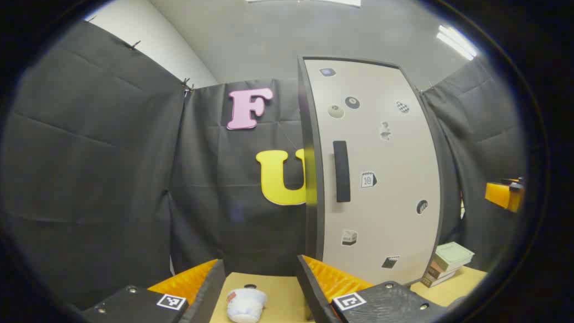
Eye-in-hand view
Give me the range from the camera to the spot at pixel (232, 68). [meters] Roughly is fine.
2.26 m

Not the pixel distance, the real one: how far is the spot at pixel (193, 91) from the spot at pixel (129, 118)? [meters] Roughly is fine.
0.63 m

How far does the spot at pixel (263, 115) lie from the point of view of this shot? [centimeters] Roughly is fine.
106 cm

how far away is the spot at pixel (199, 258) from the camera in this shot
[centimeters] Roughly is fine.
81 cm

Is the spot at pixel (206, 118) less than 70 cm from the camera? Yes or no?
No

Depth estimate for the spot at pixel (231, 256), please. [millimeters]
838 mm

